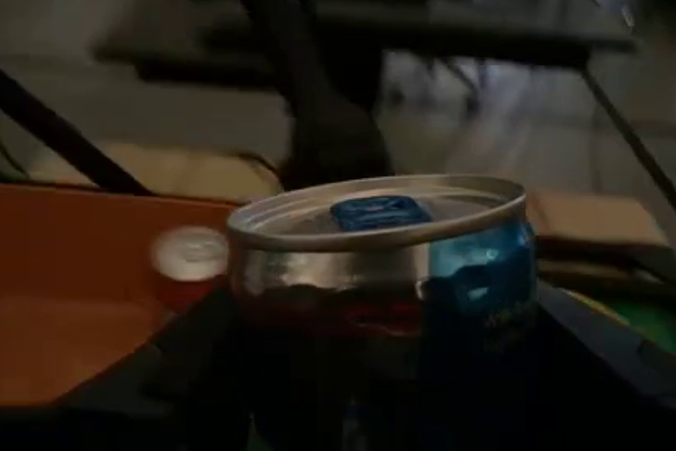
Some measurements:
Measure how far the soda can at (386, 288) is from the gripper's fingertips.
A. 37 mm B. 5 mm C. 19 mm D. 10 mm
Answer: A
